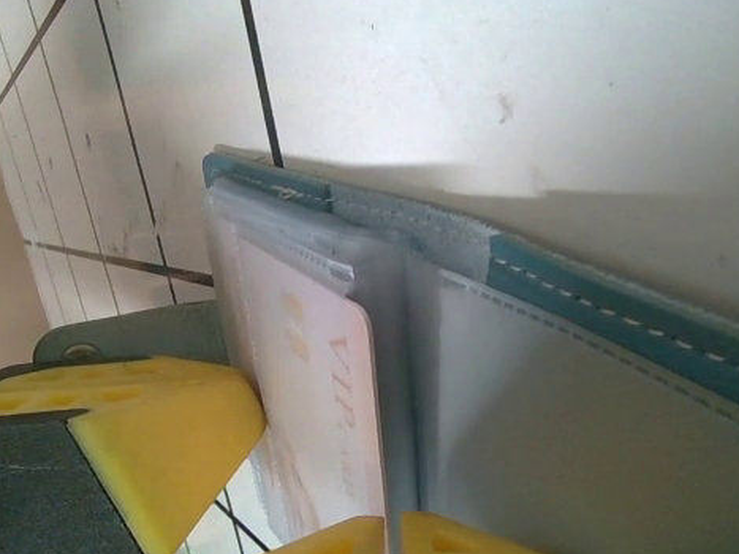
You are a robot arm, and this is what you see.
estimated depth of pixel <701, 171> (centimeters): 6
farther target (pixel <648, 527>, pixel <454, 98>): pixel <454, 98>
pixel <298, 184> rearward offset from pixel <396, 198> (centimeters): 2
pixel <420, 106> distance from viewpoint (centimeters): 9
